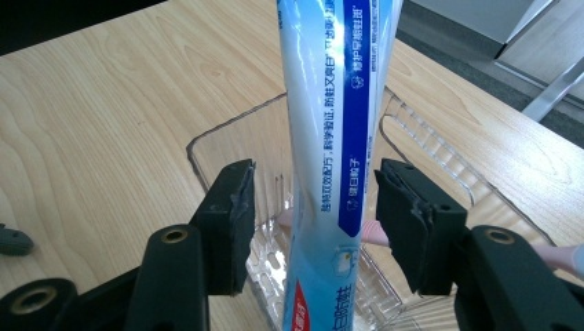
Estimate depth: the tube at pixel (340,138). Roughly 11.3 cm
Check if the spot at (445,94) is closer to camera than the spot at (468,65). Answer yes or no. Yes
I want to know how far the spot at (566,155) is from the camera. Roughly 26.3 cm
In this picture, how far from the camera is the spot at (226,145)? Roughly 13.7 cm
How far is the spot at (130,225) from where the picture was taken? Roughly 21.5 cm
